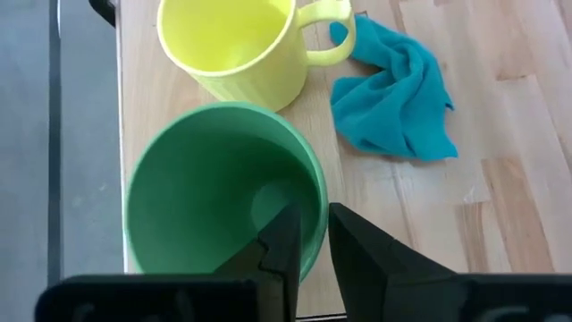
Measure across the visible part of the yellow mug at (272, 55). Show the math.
True span ≈ 12.4 cm
Edges: (168, 55), (348, 55)
Span in pixels = 348 - 168 = 180 px
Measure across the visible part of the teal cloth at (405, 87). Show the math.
True span ≈ 13.2 cm
Edges: (384, 154), (420, 44)
Span in pixels = √((420 - 384)² + (154 - 44)²) = 116 px
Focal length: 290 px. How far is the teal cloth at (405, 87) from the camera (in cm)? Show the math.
Depth = focal length × true span / span in pixels = 290 × 13.2 / 116 = 33.0 cm
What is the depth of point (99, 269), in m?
1.37
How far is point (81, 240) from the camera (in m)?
1.41
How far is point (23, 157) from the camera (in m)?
1.56
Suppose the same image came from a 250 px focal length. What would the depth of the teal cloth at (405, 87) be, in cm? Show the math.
Depth = focal length × true span / span in pixels = 250 × 13.2 / 116 = 28.4 cm
